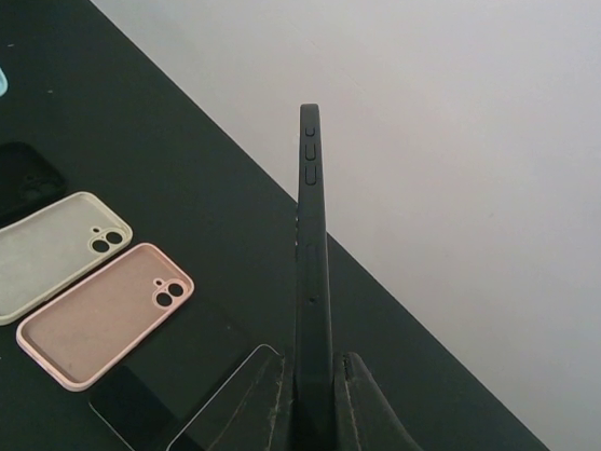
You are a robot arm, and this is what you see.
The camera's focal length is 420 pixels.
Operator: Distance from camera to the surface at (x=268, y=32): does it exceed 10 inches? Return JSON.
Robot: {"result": true}
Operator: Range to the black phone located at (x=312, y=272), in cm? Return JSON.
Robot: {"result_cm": 10.5}
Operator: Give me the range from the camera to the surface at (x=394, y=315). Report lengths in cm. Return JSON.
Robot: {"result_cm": 58.0}
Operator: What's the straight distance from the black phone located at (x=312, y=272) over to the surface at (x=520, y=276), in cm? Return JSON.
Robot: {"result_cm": 47.4}
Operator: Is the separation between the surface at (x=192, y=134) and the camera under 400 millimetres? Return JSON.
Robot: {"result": false}
